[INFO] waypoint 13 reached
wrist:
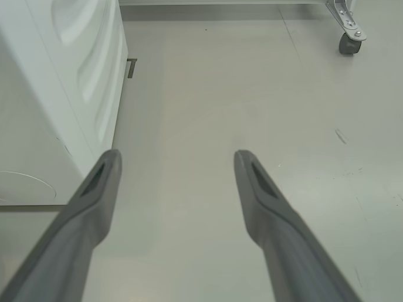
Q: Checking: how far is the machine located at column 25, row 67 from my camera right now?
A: ~9.7 inches
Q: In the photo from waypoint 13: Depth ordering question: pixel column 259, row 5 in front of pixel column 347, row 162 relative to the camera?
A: No
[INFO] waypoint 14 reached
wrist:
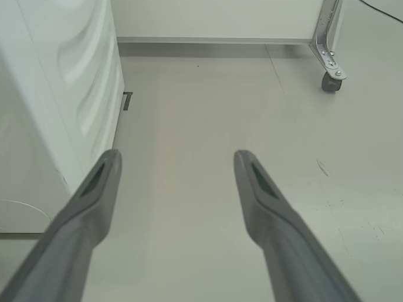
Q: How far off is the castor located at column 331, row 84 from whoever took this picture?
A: ~32.5 inches
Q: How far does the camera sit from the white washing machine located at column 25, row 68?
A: ~10.4 inches
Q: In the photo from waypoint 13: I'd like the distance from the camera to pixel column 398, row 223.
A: ~20.0 inches
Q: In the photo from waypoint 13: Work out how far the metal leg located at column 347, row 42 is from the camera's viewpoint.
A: ~30.1 inches
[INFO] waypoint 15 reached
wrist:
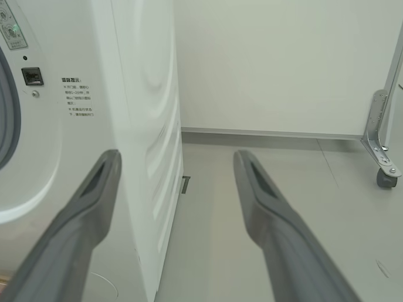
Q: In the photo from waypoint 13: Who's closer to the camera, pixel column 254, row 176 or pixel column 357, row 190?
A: Pixel column 254, row 176
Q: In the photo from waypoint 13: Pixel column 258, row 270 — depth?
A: ~17.5 inches
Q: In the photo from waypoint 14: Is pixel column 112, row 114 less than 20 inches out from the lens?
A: No
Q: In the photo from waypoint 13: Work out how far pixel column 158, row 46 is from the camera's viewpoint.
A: ~31.6 inches
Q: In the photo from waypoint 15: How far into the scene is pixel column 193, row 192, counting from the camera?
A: ~33.4 inches
